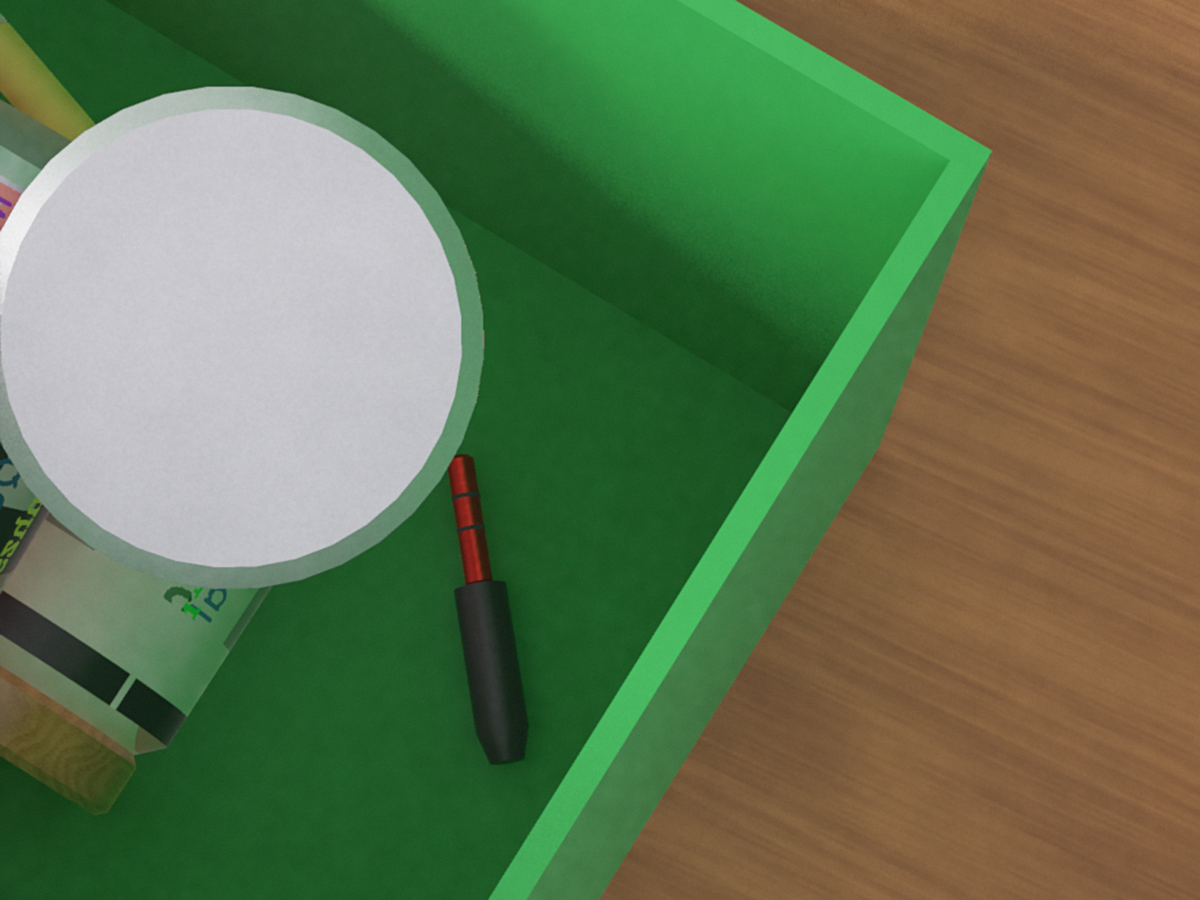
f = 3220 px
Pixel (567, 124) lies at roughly 0.621 metres from the camera.
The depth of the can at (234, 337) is 0.540 metres.
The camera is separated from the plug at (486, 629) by 0.705 metres.
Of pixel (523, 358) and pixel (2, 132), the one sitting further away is pixel (523, 358).
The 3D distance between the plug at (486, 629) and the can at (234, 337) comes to 0.179 metres.
